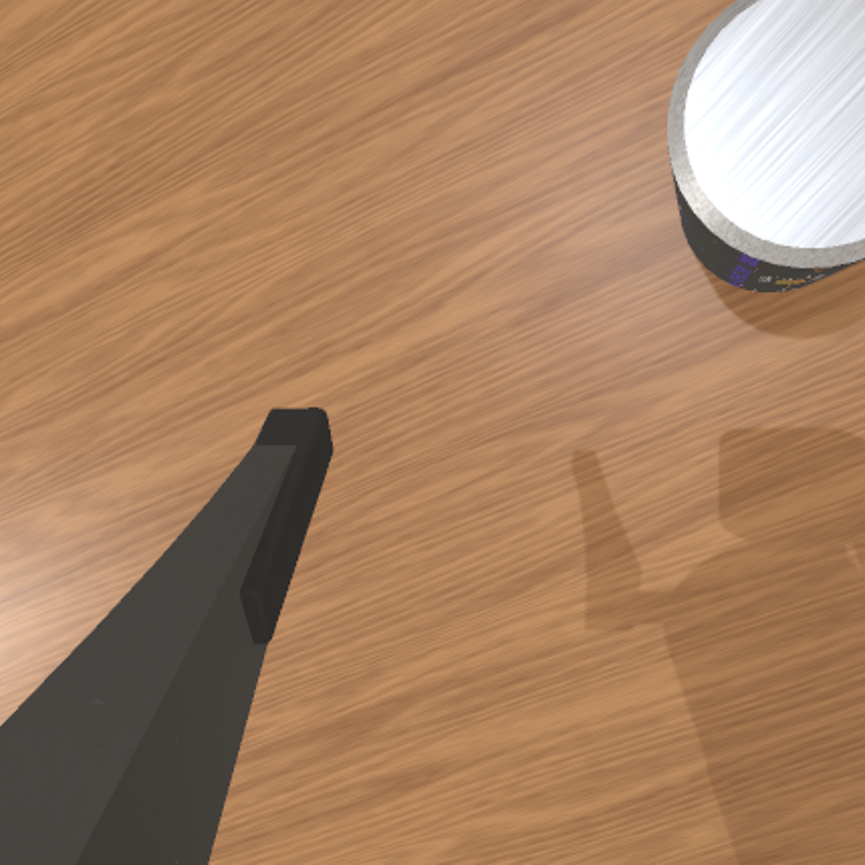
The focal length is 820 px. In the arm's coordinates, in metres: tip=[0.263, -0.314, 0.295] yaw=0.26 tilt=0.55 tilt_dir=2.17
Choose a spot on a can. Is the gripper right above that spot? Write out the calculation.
Can: pixel (815, 128)
Going straight down, the gripper lands at: (666, 368)
Gap right in the picture: about 0.037 m
Gap up in the picture: about 0.058 m
Picture right, in the arm's axes = (cos(yaw), sin(yaw)) = (cos(0.26), sin(0.26)) = (0.966, 0.257)
Picture up, in the arm's axes = (-sin(yaw), cos(yaw)) = (-0.257, 0.966)
Move = gap right * picture right + gap up * picture up = 0.037 * (0.966, 0.257) + 0.058 * (-0.257, 0.966) = (0.021, 0.066) m
Goal = tip + move = (0.263, -0.314) + (0.021, 0.066) = (0.284, -0.248) m
Distance to move = sqrt(0.021^2 + 0.066^2) = 0.069 m
Lined up (within 0.02 m)? 0.069 >= 0.02, so no
